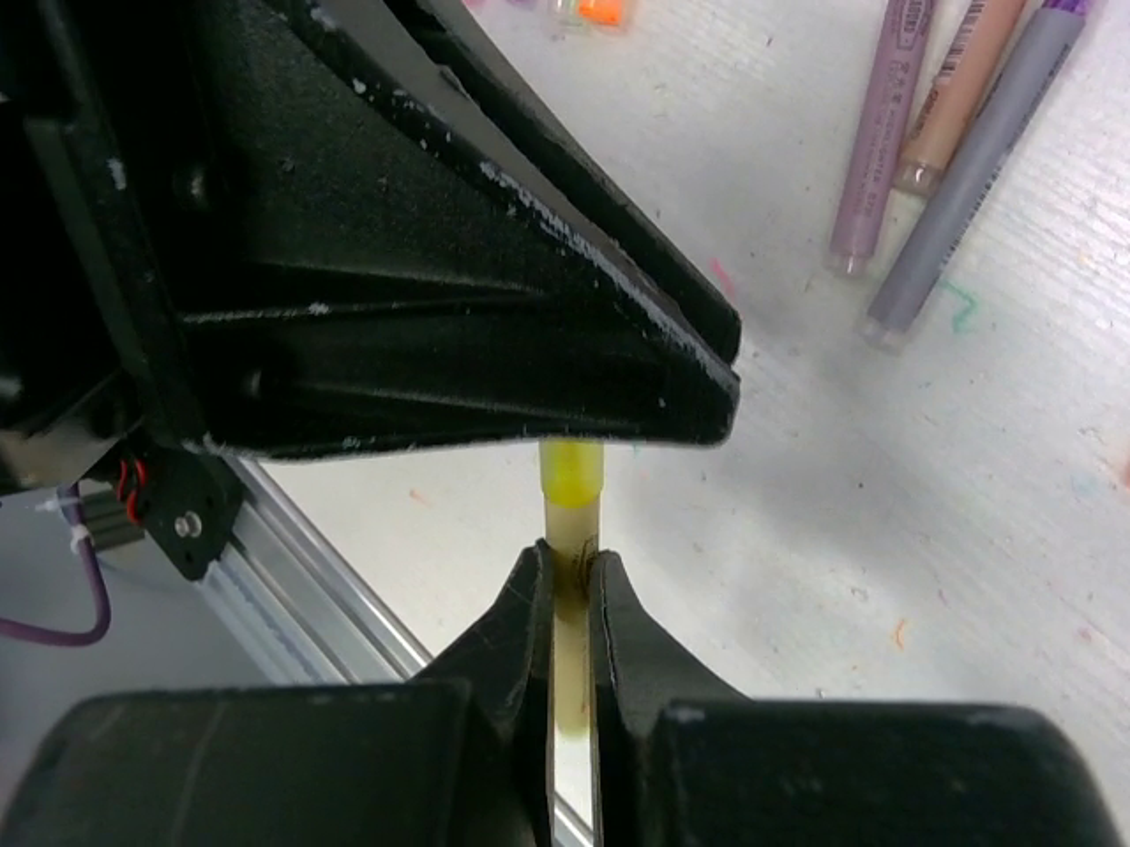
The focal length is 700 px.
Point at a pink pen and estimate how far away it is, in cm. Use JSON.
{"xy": [885, 136], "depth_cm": 16.9}
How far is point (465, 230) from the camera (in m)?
0.09
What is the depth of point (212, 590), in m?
0.36
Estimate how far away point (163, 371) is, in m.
0.09
